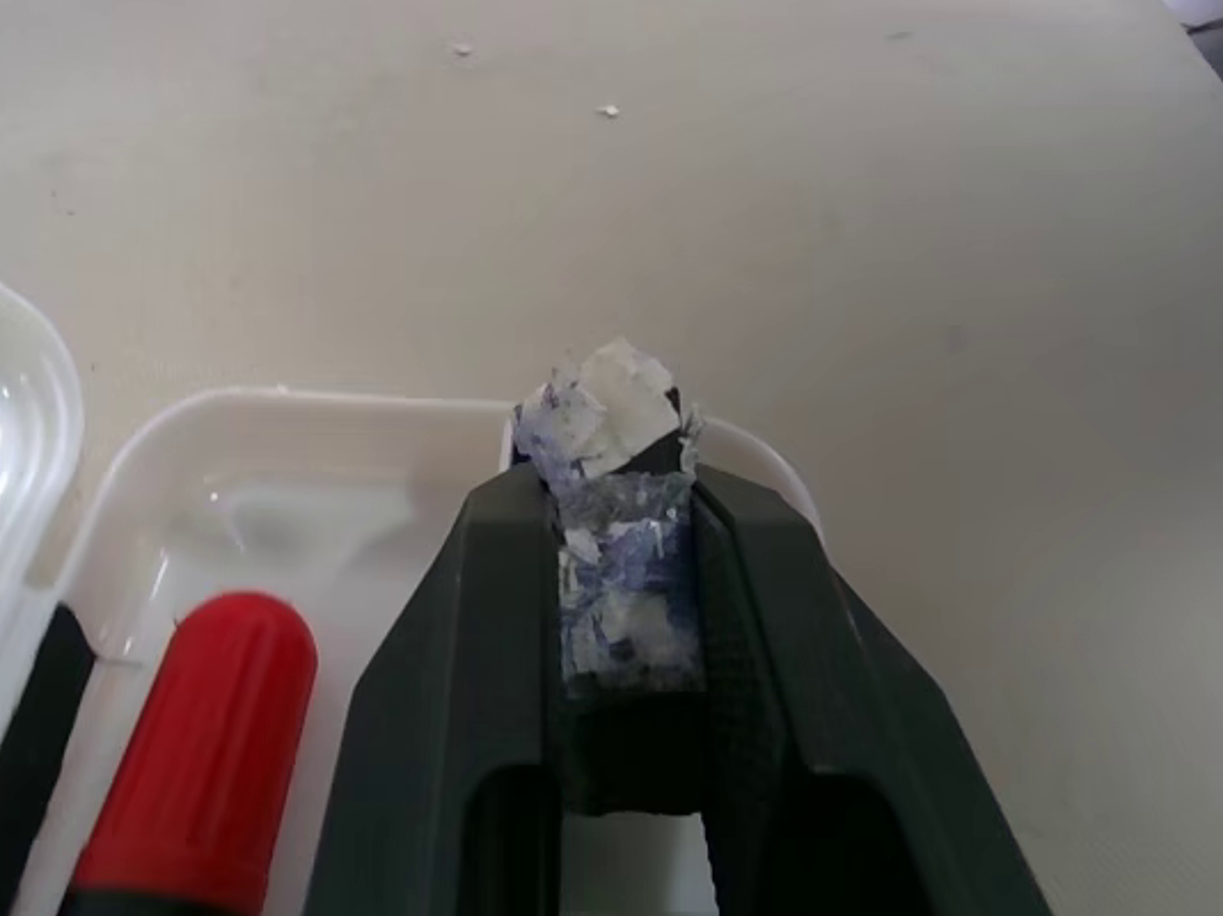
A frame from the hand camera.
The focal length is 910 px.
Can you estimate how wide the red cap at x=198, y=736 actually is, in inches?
0.7 in.
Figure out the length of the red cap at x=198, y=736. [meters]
0.034 m.
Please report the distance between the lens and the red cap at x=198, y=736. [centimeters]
10.1 cm.
